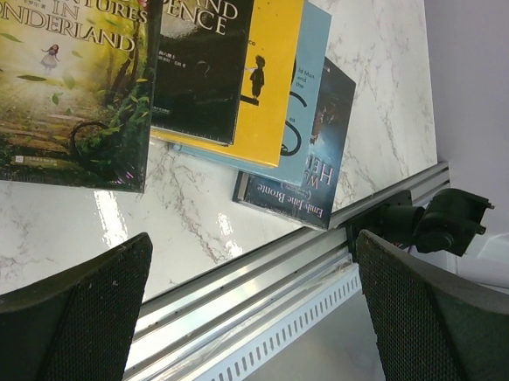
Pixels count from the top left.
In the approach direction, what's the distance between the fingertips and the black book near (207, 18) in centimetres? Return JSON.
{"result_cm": 23.3}
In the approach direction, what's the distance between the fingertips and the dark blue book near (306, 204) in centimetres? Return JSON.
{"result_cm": 18.4}
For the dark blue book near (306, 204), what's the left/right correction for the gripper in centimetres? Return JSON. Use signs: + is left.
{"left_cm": -6.5}
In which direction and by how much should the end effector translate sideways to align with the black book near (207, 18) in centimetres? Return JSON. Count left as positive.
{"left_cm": 4.0}
